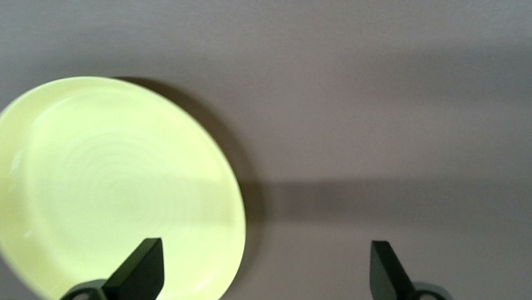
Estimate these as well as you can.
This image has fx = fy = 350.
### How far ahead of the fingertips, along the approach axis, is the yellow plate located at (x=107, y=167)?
7.7 cm.

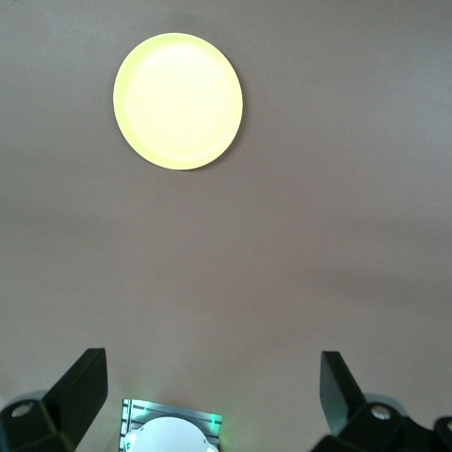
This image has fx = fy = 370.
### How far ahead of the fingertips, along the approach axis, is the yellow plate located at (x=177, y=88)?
38.6 cm.

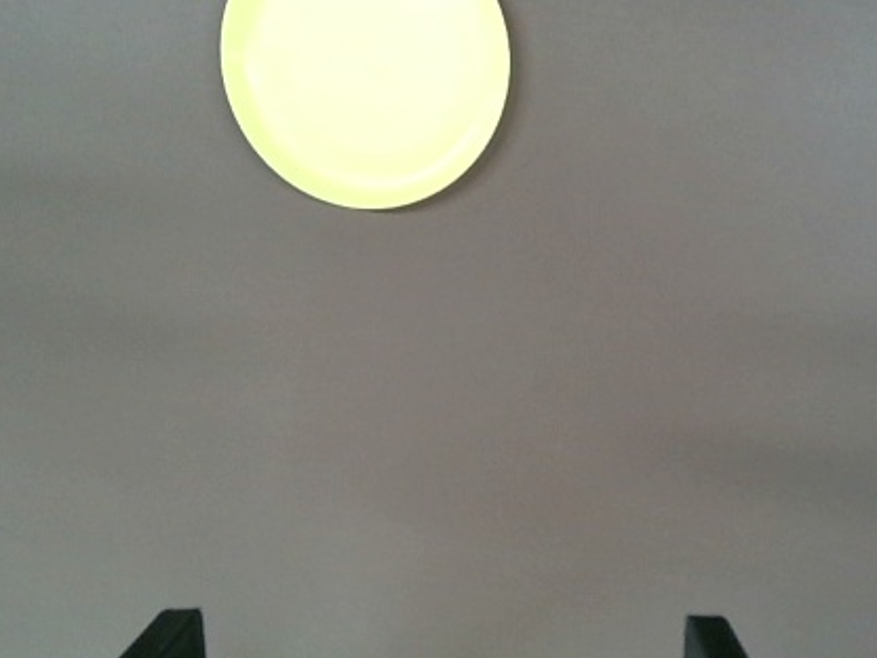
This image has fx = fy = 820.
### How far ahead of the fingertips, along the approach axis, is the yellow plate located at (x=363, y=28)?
38.6 cm.

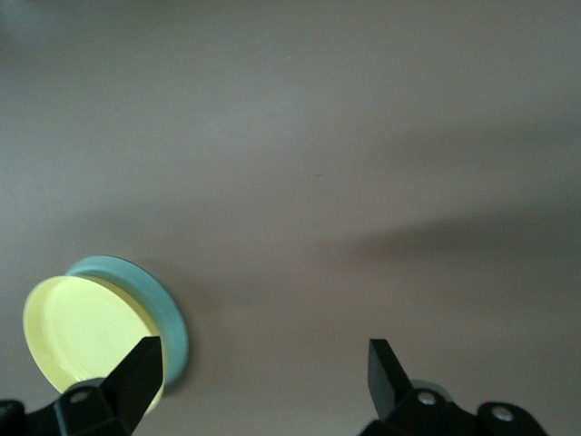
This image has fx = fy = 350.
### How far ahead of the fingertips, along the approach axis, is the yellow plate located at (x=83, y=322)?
24.1 cm.

